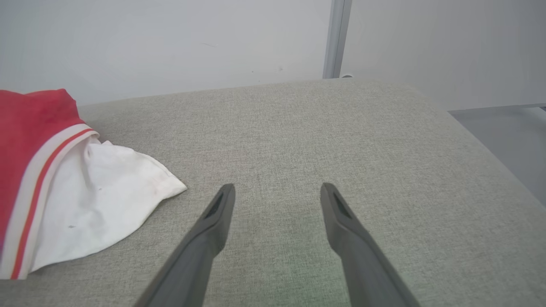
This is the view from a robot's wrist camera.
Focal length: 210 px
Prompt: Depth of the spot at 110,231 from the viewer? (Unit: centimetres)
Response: It's about 15.9 cm away.

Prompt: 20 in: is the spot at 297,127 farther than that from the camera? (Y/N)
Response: N.

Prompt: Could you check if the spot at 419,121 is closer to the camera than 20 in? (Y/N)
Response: Y.

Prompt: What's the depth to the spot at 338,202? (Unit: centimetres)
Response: The camera is 8.9 cm from the spot at 338,202.

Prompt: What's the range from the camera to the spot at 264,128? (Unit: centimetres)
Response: Depth: 24.7 cm.

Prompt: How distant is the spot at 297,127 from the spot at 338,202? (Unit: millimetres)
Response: It's about 169 mm.

